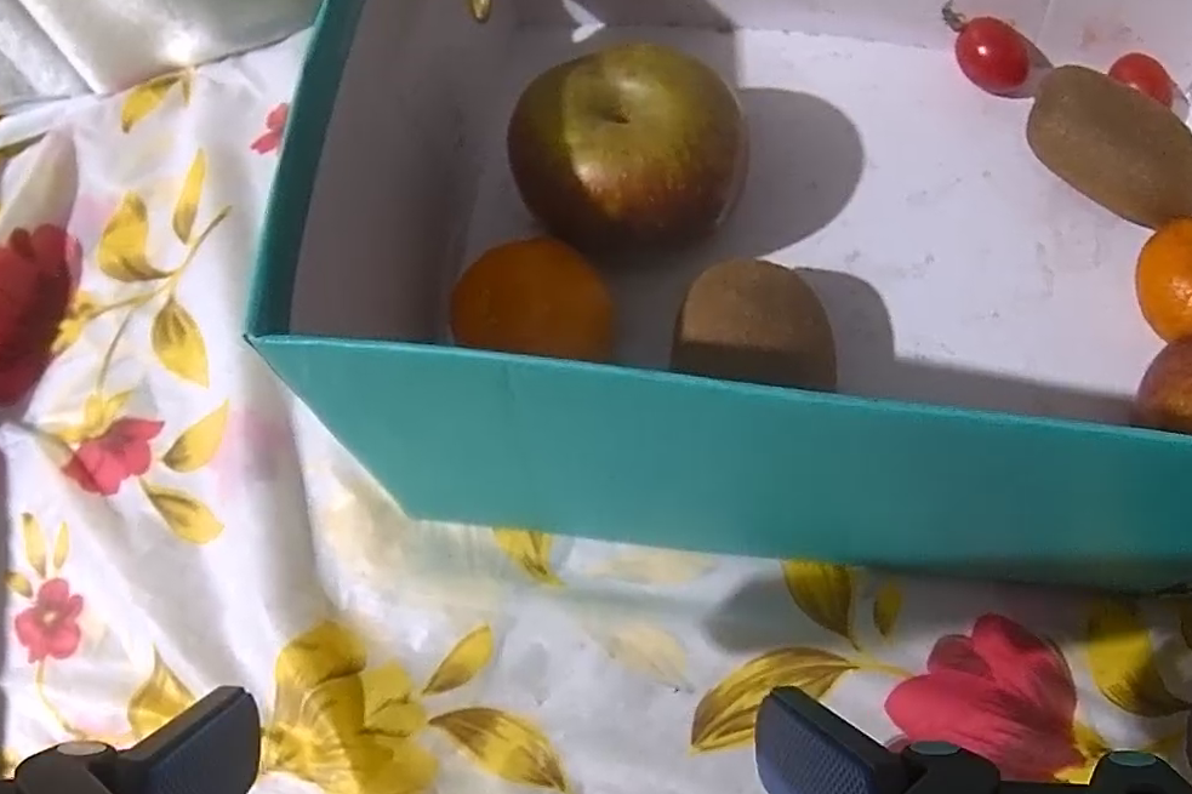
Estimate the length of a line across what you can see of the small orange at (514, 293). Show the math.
Actual span ≈ 4.4 cm
Endpoints: (453, 288), (613, 303)
Span in pixels = √((613 − 453)² + (303 − 288)²) = 161 px
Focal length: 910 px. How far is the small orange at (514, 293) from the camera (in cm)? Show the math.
Distance from the camera = focal length × actual span / span in pixels = 910 × 4.4 / 161 = 24.9 cm
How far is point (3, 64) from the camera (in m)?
0.334
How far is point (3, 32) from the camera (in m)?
0.315
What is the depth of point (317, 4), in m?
0.336
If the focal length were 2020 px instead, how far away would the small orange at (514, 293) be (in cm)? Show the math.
Distance from the camera = focal length × actual span / span in pixels = 2020 × 4.4 / 161 = 55.2 cm
